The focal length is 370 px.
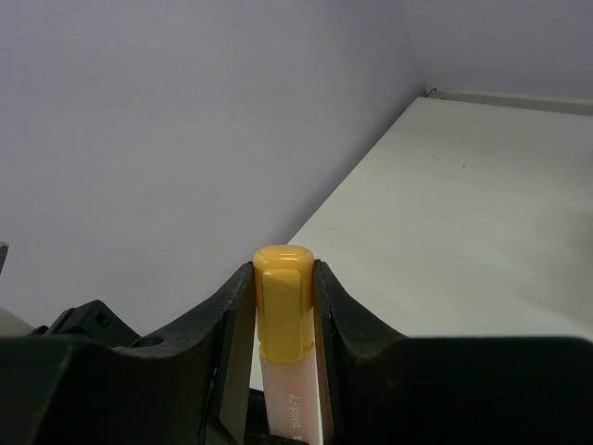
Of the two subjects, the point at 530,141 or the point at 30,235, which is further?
the point at 530,141

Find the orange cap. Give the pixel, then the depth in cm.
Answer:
[280, 311], 14.0 cm

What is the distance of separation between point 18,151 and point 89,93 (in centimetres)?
9.9

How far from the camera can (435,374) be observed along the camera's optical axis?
3.1 centimetres

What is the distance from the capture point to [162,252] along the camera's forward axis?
53.6 cm

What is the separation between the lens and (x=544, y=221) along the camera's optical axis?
0.447 m

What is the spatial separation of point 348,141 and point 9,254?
20.72 inches

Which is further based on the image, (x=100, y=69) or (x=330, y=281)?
(x=100, y=69)

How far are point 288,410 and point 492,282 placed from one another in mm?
358

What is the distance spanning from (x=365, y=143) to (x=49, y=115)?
0.496m

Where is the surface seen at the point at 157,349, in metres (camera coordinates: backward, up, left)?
(-0.067, -0.023, 0.026)

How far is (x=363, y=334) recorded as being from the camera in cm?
7.8

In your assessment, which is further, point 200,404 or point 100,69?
point 100,69

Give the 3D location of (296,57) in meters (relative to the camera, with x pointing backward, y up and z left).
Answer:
(-0.545, 0.251, 0.003)

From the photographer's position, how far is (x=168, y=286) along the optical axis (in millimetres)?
561

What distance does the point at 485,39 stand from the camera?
592 millimetres

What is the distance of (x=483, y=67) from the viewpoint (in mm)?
634

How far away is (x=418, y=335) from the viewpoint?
0.434 metres
